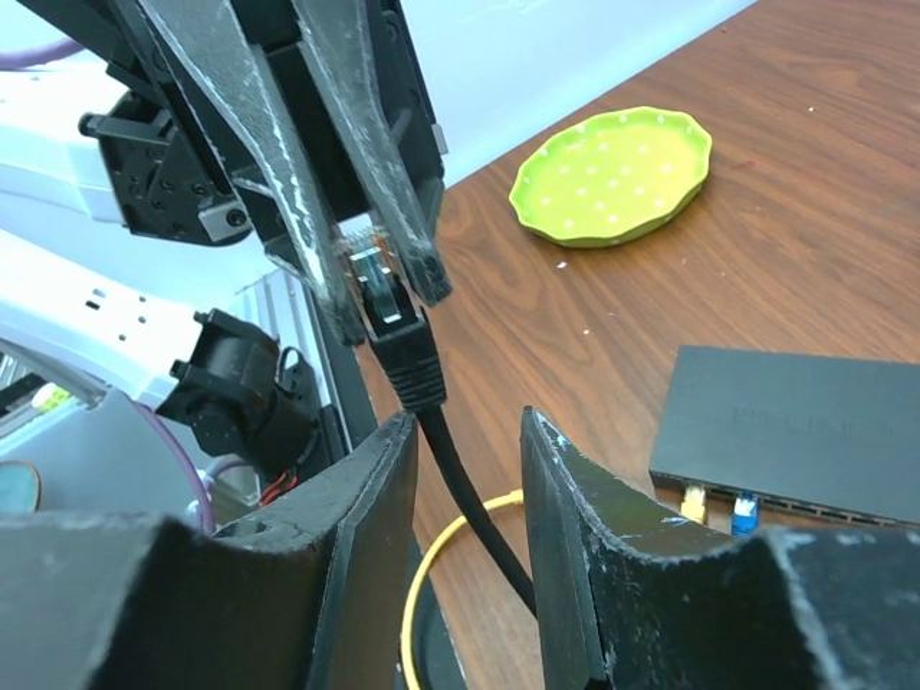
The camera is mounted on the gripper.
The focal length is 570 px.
[INFO] the blue plug at (745, 509) from gripper fingertips: 246 millimetres
[INFO] finger-to-dark grey switch gap: 272 millimetres
[INFO] axial distance tip to the yellow plug at (695, 500): 68 millimetres
